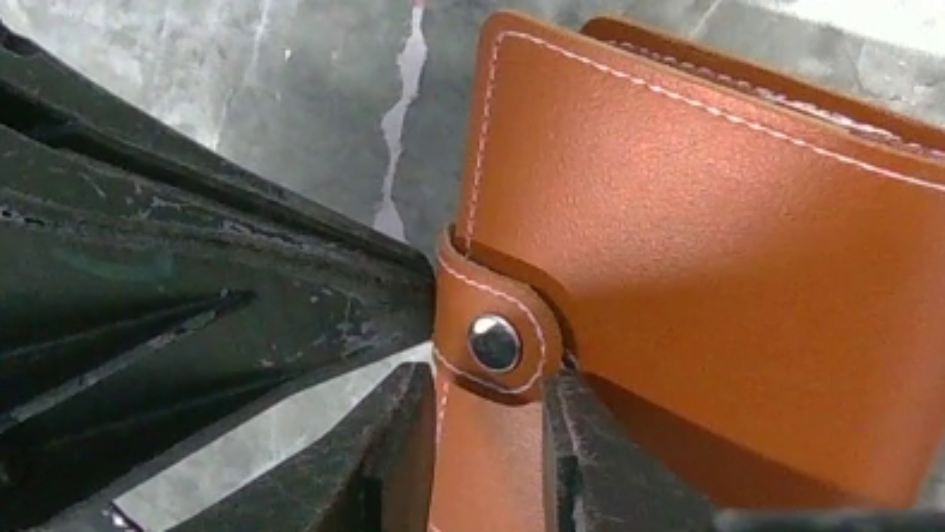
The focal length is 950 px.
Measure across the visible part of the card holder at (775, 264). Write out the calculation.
True size: about 7.8 cm
Edge pixels: (440, 274), (940, 445)
Size in the image = sqrt((940 - 440)^2 + (445 - 274)^2) = 528 px
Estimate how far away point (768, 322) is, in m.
0.126
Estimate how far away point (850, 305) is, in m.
0.119
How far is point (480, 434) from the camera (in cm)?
16.3
